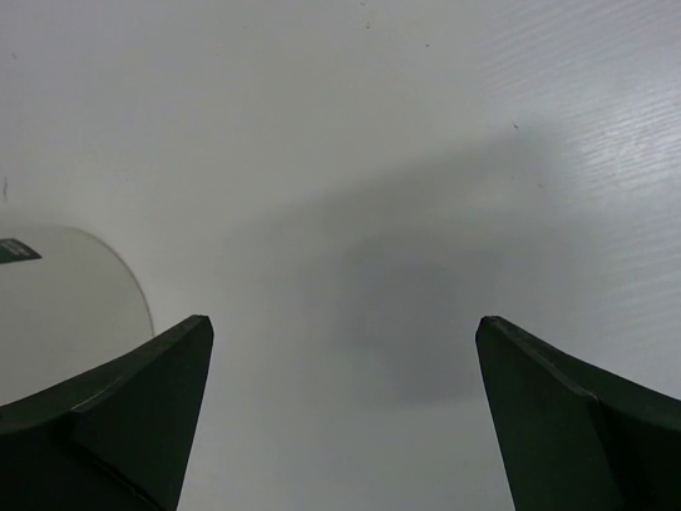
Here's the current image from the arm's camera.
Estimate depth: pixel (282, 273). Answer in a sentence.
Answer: The depth of pixel (282, 273) is 30.9 cm.
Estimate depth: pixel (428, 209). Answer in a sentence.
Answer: The depth of pixel (428, 209) is 26.9 cm.
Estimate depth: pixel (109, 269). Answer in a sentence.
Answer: The depth of pixel (109, 269) is 34.1 cm.
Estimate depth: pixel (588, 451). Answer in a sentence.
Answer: The depth of pixel (588, 451) is 7.9 cm.
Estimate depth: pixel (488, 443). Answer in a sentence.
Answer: The depth of pixel (488, 443) is 27.7 cm.
